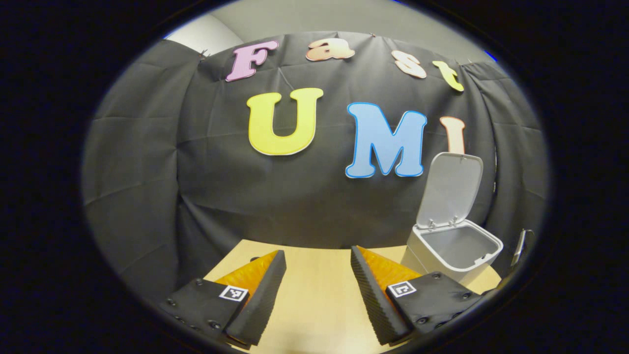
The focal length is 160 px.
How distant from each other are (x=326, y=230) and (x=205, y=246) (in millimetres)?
787

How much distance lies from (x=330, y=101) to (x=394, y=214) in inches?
24.85

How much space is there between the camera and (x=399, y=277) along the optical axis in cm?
7.4

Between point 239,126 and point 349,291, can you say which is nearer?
point 349,291

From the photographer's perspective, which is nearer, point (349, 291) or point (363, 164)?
point (349, 291)

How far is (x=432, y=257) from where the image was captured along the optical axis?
0.199m

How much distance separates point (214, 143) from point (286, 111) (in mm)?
405

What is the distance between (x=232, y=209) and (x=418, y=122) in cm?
100.6

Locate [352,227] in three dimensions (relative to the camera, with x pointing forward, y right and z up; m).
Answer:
(0.657, 0.170, -0.229)

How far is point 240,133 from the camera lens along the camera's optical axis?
638 mm

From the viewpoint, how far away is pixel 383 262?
10.0cm

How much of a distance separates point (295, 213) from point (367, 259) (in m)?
0.577

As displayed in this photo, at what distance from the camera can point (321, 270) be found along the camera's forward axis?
0.551 m

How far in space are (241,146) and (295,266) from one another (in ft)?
2.115

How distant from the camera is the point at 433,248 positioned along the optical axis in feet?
1.040

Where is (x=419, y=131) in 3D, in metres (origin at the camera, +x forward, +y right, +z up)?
(0.559, 0.480, 0.258)

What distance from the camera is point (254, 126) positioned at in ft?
2.059

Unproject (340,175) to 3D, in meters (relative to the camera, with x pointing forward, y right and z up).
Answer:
(0.626, 0.109, 0.030)

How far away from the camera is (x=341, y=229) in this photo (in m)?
0.663

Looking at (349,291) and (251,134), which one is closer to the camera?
(349,291)

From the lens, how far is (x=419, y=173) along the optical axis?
58.7 centimetres
